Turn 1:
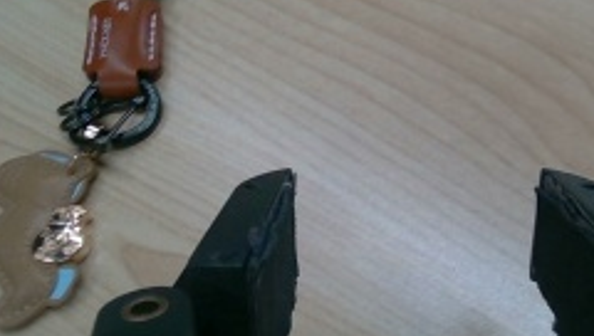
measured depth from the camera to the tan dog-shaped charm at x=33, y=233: 7 inches
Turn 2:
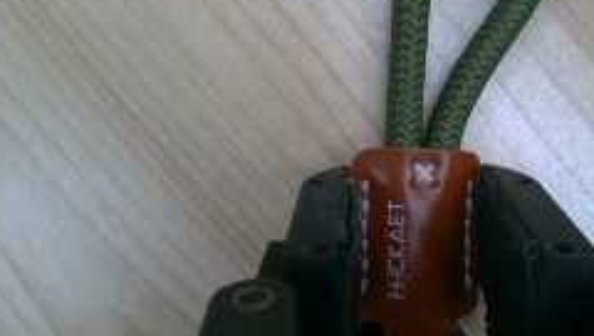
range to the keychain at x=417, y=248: 3 inches
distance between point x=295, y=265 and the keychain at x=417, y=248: 1 inch
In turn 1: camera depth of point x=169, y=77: 8 inches
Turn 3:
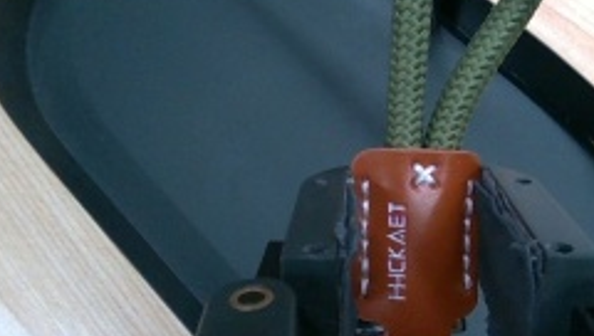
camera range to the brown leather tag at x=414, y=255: 4 inches
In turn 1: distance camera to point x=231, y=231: 3 inches
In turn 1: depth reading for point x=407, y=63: 7 inches
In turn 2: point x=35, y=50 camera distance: 5 inches
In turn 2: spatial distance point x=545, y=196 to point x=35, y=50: 4 inches
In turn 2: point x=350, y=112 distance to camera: 4 inches
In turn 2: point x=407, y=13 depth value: 3 inches
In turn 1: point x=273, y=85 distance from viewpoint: 8 inches
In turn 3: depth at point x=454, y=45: 9 inches
